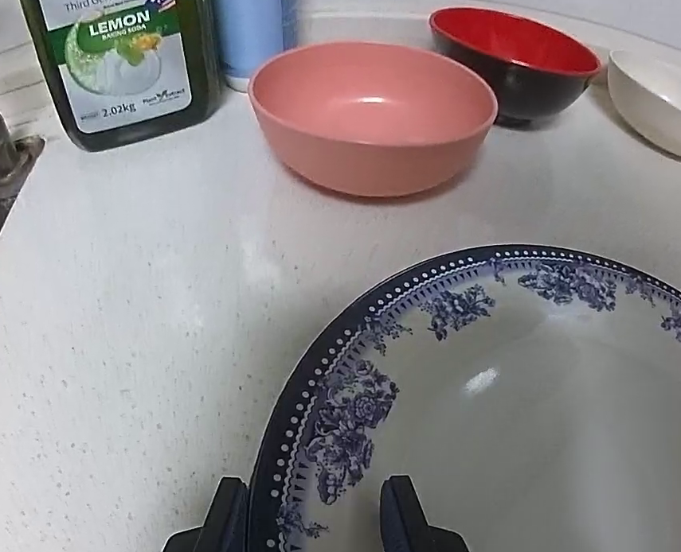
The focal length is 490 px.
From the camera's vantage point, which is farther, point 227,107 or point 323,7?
point 323,7

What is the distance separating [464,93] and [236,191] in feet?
0.460

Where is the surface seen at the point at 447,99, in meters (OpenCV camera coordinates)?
(0.063, -0.106, 0.273)

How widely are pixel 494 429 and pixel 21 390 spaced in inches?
7.60

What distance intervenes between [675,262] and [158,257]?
0.288m

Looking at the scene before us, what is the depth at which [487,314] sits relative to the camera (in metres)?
0.170

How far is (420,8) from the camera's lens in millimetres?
366

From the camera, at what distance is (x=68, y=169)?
285 millimetres

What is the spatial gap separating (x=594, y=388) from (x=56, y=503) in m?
0.211

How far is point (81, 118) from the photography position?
0.887ft

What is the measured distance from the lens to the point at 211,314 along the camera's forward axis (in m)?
0.204

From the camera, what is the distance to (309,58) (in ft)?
0.903

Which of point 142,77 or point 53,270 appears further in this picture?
point 142,77

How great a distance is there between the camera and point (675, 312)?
0.566 feet

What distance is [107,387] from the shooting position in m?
0.179

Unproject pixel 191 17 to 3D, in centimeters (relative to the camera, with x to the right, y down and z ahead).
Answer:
(-8.5, -16.0, 25.7)

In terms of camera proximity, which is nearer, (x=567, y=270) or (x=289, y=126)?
(x=567, y=270)

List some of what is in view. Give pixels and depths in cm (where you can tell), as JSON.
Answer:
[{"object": "pink bowl", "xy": [373, 117], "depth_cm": 28.7}, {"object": "big blue-and-white plate", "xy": [584, 463], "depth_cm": 15.2}, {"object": "cream bowl", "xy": [671, 101]}, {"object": "red-and-black bowl", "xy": [516, 61]}]
